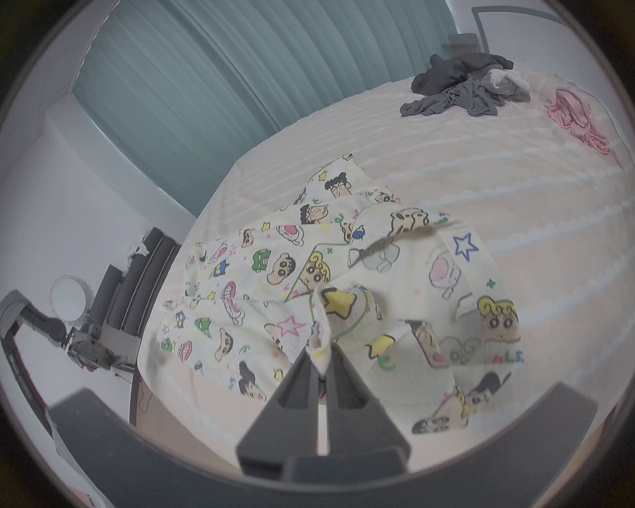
Query: Does the camera see pixel <196, 290> from a shorter distance than pixel <403, 354>?
[A] No [B] Yes
Result: A
Query: Say the depth of pixel <215, 345>.
[A] 44.1 centimeters [B] 21.9 centimeters [C] 10.9 centimeters
Result: B
Query: Which is further off, pixel <250, 132> or pixel <366, 144>?
[A] pixel <250, 132> [B] pixel <366, 144>
Result: A
Query: At what distance from the camera does pixel <252, 399> appear?
[A] 30.5 centimeters [B] 59.9 centimeters [C] 117.5 centimeters [D] 15.5 centimeters
Result: D
Query: I'd like the distance from the camera to pixel <380, 351>.
[A] 21.0 centimeters [B] 11.4 centimeters
Result: B
Query: distance from pixel <196, 290> to pixel <215, 345>?
[A] 8.7 centimeters [B] 18.0 centimeters
Result: B
